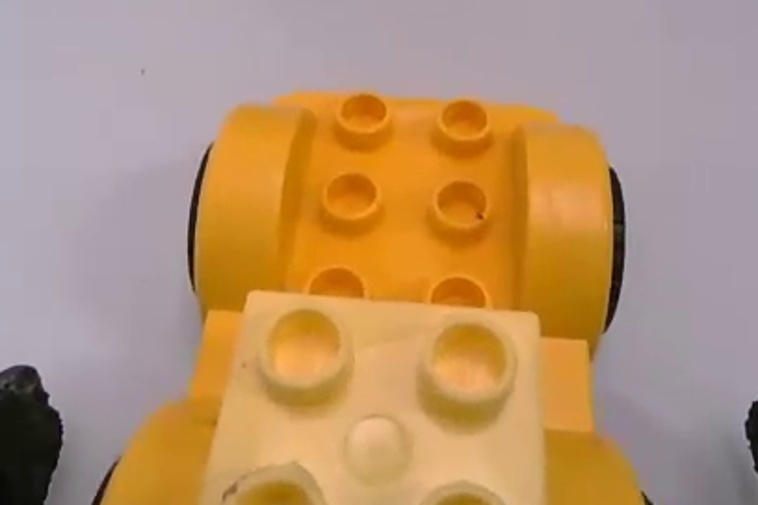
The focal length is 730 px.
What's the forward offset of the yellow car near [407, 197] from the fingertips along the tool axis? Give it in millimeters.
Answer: 24 millimeters
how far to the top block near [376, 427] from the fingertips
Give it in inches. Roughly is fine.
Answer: 1 inch
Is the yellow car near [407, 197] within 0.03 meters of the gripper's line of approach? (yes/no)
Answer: yes
